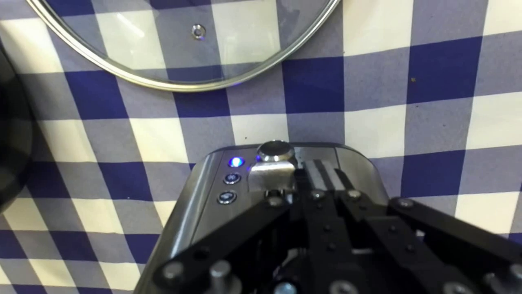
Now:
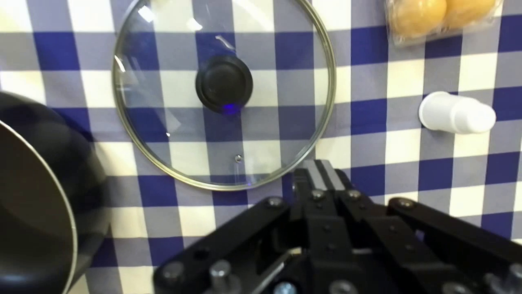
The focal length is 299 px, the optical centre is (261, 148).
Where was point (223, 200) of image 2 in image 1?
[192, 107]
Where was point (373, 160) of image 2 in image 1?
[452, 31]
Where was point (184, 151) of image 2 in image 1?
[122, 29]
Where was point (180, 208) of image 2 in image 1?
[133, 123]
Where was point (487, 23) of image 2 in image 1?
out of view
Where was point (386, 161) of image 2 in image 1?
[479, 33]
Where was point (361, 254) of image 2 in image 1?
on the gripper
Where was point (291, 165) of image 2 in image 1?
[295, 44]
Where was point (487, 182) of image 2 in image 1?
out of view
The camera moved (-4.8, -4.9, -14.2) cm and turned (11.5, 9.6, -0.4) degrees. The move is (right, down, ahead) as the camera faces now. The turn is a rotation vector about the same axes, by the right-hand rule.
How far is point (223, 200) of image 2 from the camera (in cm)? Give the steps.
Same point in image 1: (192, 107)
Lens distortion: small
With the camera's turn undone = (192, 107) rotated by (-11.5, -9.6, 0.4) degrees = (137, 166)
Shift in x = 137 − 223 = -86 px
Pixels from centre = 137 − 261 = -124 px
Depth = (focal length × move right − pixels from centre × move ahead) / shift = (299 × (-4.8) − (-124) × (-14.2)) / (-86) = (-1435.2 − 1760.8) / (-86) = -3196 / (-86) = 37.2 cm
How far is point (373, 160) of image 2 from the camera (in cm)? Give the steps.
Same point in image 1: (452, 31)
Lens distortion: small
With the camera's turn undone = (452, 31) rotated by (-11.5, -9.6, 0.4) degrees = (381, 104)
Shift in y = 104 − 160 = -56 px
Pixels from centre = 104 − 148 = -44 px
Depth = (focal length × move down − pixels from centre × move ahead) / shift = (299 × (-4.9) − (-44) × (-14.2)) / (-56) = (-1465.1 − 624.8) / (-56) = -2089.9 / (-56) = 37.3 cm
